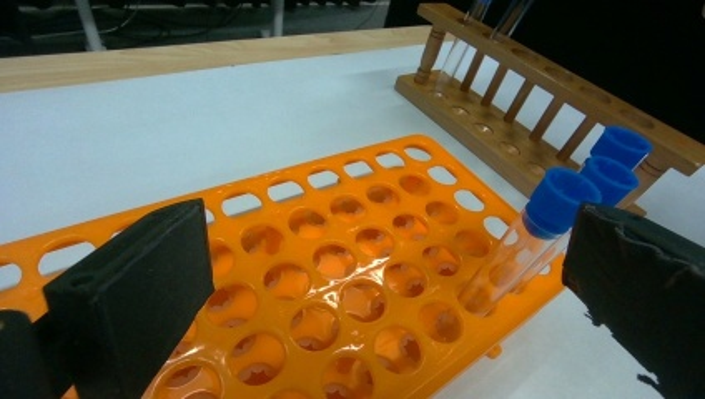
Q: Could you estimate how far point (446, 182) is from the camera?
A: I'd say 28.9 cm.
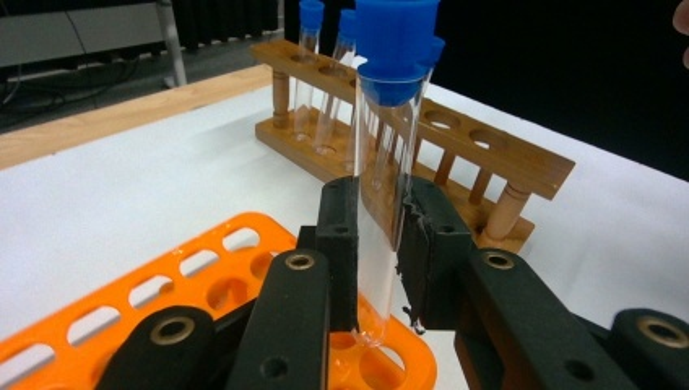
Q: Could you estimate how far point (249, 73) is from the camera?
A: I'd say 49.3 cm.
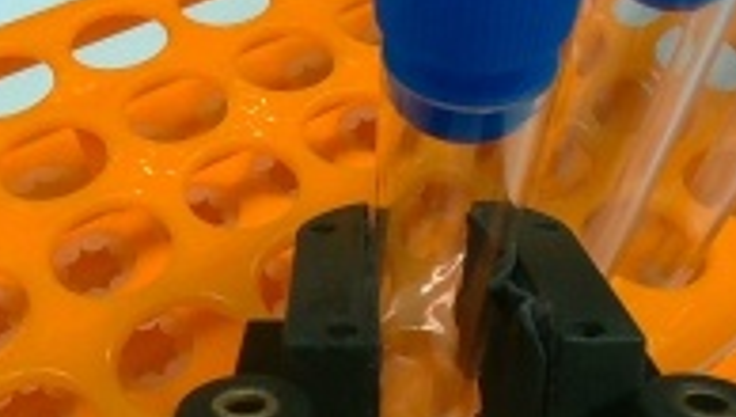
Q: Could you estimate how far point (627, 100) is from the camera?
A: I'd say 8.2 cm.
